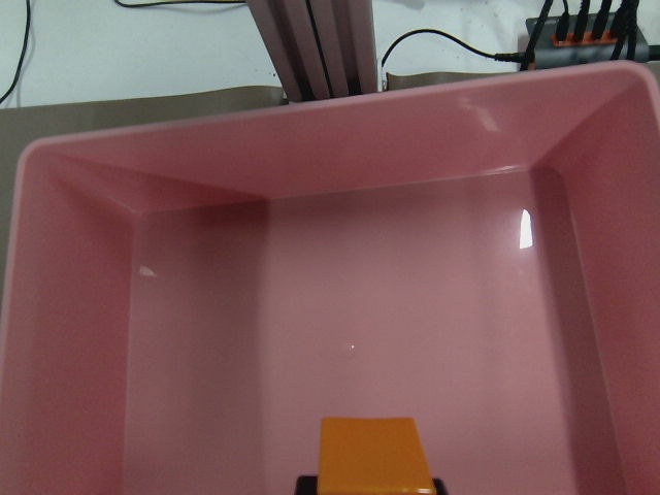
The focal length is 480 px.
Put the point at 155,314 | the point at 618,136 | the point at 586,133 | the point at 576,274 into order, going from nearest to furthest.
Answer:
the point at 618,136 < the point at 586,133 < the point at 576,274 < the point at 155,314

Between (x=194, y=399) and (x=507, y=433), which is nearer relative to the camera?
(x=507, y=433)

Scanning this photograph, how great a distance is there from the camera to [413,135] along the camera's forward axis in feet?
0.883

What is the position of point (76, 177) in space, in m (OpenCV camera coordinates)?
(-0.153, -0.041, 0.287)

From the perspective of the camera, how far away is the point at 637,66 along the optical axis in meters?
0.221

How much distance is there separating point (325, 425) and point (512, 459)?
178mm

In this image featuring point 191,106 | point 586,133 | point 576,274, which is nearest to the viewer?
point 586,133

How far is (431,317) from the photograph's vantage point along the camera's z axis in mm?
303

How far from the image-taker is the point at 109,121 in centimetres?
37.8

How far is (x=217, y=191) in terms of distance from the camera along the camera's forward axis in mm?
323

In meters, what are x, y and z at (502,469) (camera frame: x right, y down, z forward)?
(0.099, 0.130, 0.276)

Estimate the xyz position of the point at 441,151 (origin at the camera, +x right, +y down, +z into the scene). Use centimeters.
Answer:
(6.7, -5.7, 28.8)

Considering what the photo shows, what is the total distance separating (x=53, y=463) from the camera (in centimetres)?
25.1

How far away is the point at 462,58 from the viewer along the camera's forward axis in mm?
465

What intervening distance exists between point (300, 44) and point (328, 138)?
0.057 metres

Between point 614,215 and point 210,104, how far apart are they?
28.4cm

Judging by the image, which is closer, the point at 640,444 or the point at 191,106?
the point at 640,444

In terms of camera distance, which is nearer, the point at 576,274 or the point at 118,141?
the point at 118,141

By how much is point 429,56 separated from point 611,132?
0.846 feet

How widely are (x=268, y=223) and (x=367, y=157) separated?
8.8 cm

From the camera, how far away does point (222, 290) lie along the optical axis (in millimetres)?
326

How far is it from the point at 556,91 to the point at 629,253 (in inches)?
3.59

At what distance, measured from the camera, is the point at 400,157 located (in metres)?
0.293
